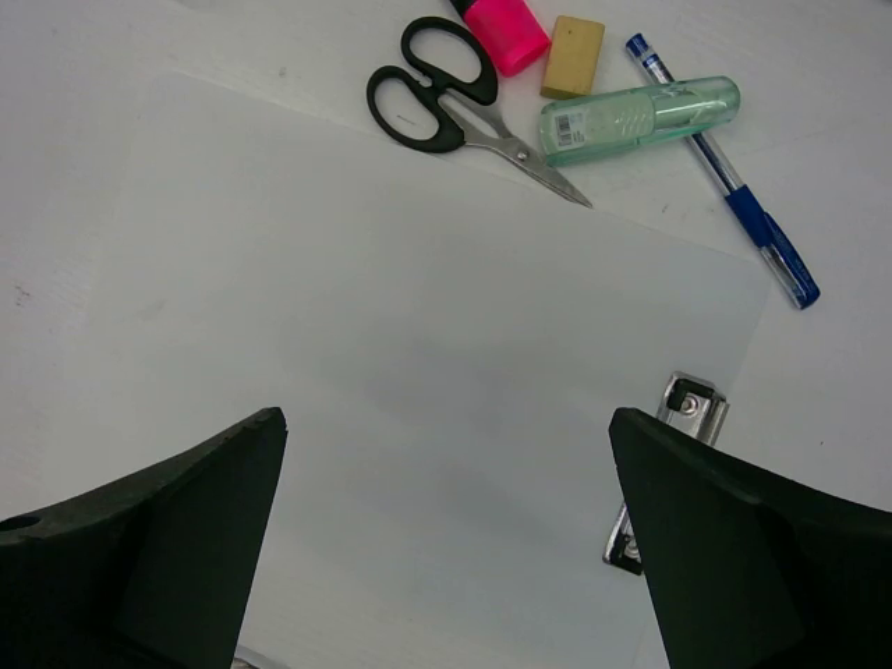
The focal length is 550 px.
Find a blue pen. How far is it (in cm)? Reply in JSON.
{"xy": [746, 209], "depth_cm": 24.8}
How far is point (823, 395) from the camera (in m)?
0.258
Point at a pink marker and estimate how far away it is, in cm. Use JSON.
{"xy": [503, 31], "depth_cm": 23.9}
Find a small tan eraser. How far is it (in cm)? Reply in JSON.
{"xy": [573, 38], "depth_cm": 24.1}
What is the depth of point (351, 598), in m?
0.272
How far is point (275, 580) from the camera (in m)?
0.273
